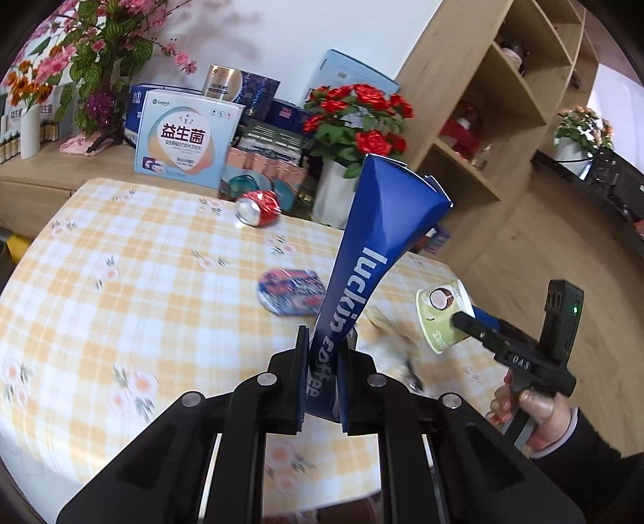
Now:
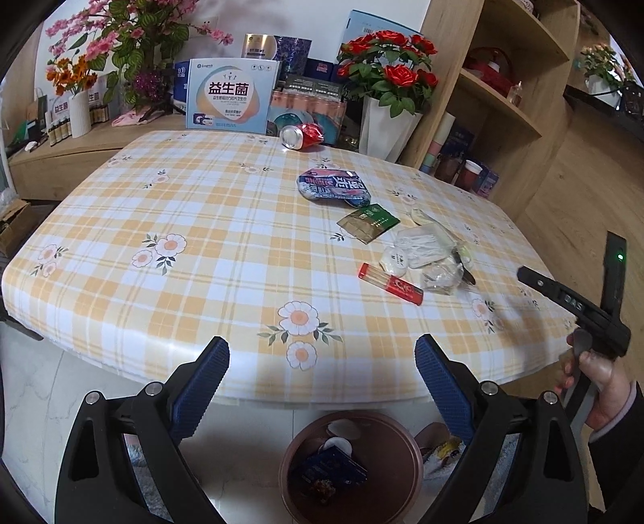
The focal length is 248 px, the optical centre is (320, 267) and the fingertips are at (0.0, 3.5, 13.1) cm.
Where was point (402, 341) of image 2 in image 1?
[362, 457]
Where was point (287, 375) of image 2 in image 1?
[280, 502]
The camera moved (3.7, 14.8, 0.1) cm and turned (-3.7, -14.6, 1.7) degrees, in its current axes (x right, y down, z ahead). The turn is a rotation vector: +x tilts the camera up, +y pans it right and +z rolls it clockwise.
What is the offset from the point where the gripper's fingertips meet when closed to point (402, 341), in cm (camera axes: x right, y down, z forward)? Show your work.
Match in image 1: (362, 457)
Lens distortion: too large to triangulate
Depth: about 23.9 cm
Right of the camera: about 8.5 cm
Down from the camera: about 7.6 cm
From the fingertips = (right, down, depth) - fingertips = (8.5, 7.6, 23.9) - (0.0, 3.5, 13.1) = (8.5, 4.1, 10.8) cm
Is that point where the fingertips would close? no
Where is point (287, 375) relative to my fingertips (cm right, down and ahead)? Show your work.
Match in image 1: (280, 502)
Lens distortion: too large to triangulate
Depth: about 19.5 cm
Right of the camera: about -2.7 cm
Down from the camera: about 9.1 cm
From the fingertips = (right, down, depth) - fingertips = (-2.7, 9.1, 19.5) - (0.0, 3.5, 13.1) = (-2.7, 5.6, 6.4) cm
Is that point where the fingertips would close? no
